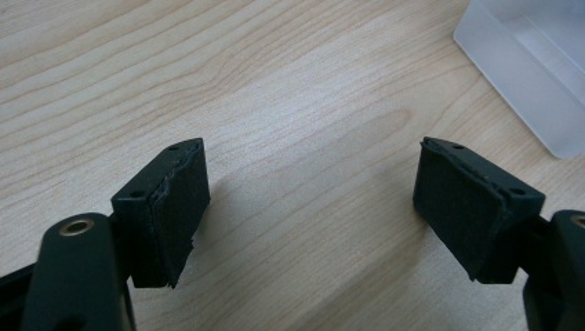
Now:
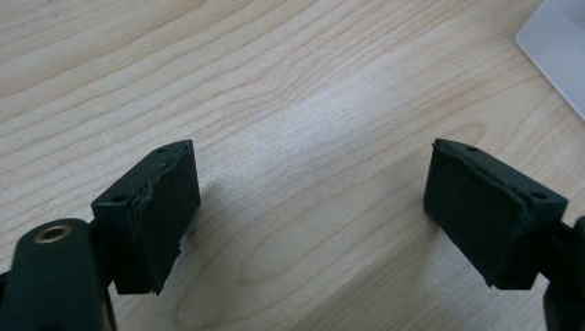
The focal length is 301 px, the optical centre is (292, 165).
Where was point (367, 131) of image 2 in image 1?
[297, 118]
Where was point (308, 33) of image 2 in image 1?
[248, 27]
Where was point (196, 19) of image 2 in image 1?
[142, 15]
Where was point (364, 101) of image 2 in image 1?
[297, 90]
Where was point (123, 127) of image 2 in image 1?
[61, 117]
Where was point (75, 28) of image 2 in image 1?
[21, 23]
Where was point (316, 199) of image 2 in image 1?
[241, 182]
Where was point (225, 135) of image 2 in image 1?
[159, 124]
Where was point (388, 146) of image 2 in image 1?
[315, 132]
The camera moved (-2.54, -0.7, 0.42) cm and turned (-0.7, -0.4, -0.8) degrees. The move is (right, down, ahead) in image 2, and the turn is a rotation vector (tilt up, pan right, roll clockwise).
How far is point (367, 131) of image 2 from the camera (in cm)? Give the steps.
Same point in image 1: (297, 118)
Lens distortion: small
With the camera's turn undone = (297, 118) rotated by (0.7, 0.4, 0.8) degrees = (300, 114)
Disparity in x = 300 - 367 = -67 px
Pixels from centre = 300 - 292 = 8 px
Depth = (focal length * move right - pixels from centre * move ahead) / disparity = (301 * (-2.54) - 8 * 0.42) / (-67) = (-764.54 - 3.36) / (-67) = -767.9 / (-67) = 11.5 cm
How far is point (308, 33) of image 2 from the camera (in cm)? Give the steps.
Same point in image 1: (248, 27)
Lens distortion: small
With the camera's turn undone = (248, 27) rotated by (0.7, 0.4, 0.8) degrees = (252, 22)
Disparity in x = 252 - 308 = -56 px
Pixels from centre = 252 - 292 = -40 px
Depth = (focal length * move right - pixels from centre * move ahead) / disparity = (301 * (-2.54) - (-40) * 0.42) / (-56) = (-764.54 - (-16.8)) / (-56) = -747.74 / (-56) = 13.4 cm
